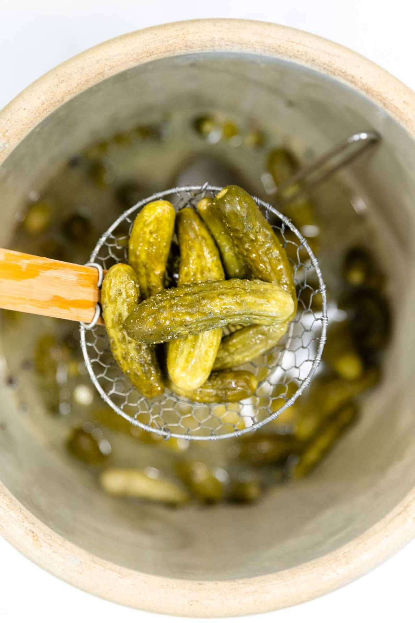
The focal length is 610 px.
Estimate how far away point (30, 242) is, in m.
0.377
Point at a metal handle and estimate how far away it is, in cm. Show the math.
Pixel: (322, 162)
Edge pixels: (278, 198), (376, 132)
Apparent size = √((376 − 278)² + (198 − 132)²) = 118 px
Physical size ≈ 7.6 cm
Distance from the camera = focal length × physical size / apparent size = 610 × 7.6 / 118 = 39.3 cm
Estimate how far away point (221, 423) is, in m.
0.395
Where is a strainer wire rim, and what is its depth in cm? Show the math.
Pixel: (320, 338)
Edge pixels: (210, 439), (218, 187)
Apparent size = √((218 − 210)² + (439 − 187)²) = 252 px
Physical size ≈ 14.1 cm
Distance from the camera = focal length × physical size / apparent size = 610 × 14.1 / 252 = 34.1 cm
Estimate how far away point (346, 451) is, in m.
0.399
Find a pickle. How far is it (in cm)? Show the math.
Pixel: (195, 271)
Edge pixels: (192, 389), (193, 210)
Apparent size = √((193 − 192)² + (389 − 210)²) = 179 px
Physical size ≈ 9.6 cm
Distance from the camera = focal length × physical size / apparent size = 610 × 9.6 / 179 = 32.7 cm
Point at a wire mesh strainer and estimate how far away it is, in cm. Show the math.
Pixel: (267, 368)
Edge pixels: (97, 387), (325, 303)
Apparent size = √((325 − 97)² + (387 − 303)²) = 243 px
Physical size ≈ 16.0 cm
Distance from the camera = focal length × physical size / apparent size = 610 × 16.0 / 243 = 40.2 cm
